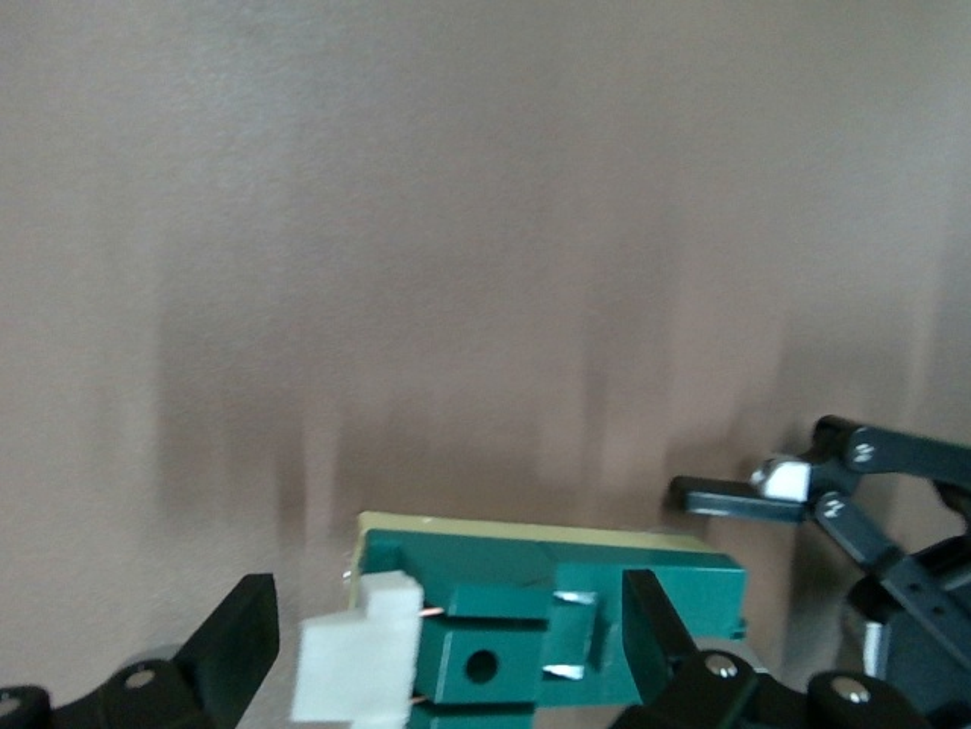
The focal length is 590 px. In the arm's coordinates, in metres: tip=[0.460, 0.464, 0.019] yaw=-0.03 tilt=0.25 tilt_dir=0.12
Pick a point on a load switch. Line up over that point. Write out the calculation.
Load switch: pixel (546, 585)
Where the gripper would land: (450, 580)
Gap right in the picture ≈ 0.020 m
Gap up in the picture ≈ 0.007 m
Picture right, in the arm's axes = (cos(yaw), sin(yaw)) = (cos(-0.03), sin(-0.03)) = (1.000, -0.030)
Picture up, in the arm's axes = (-sin(yaw), cos(yaw)) = (0.030, 1.000)
Move = gap right · picture right + gap up · picture up = 0.020 · (1.000, -0.030) + 0.007 · (0.030, 1.000) = (0.020, 0.006) m
Goal = tip + move = (0.460, 0.464) + (0.020, 0.006) = (0.480, 0.470) m
Length of the move = √(0.020² + 0.006²) = 0.021 m
Lined up to begin with (within 0.02 m)? 0.021 ≥ 0.02, so no
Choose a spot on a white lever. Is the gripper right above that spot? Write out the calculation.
White lever: pixel (357, 667)
Where the gripper would land: (450, 580)
Gap right in the picture ≈ -0.027 m
Gap up in the picture ≈ -0.004 m
Picture right, in the arm's axes = (cos(yaw), sin(yaw)) = (cos(-0.03), sin(-0.03)) = (1.000, -0.030)
Picture up, in the arm's axes = (-sin(yaw), cos(yaw)) = (0.030, 1.000)
Move = gap right · picture right + gap up · picture up = -0.027 · (1.000, -0.030) + (-0.004) · (0.030, 1.000) = (-0.027, -0.003) m
Goal = tip + move = (0.460, 0.464) + (-0.027, -0.003) = (0.433, 0.461) m
Length of the move = √((-0.027)² + (-0.003)²) = 0.027 m
Lined up (within 0.02 m)? 0.027 ≥ 0.02, so no
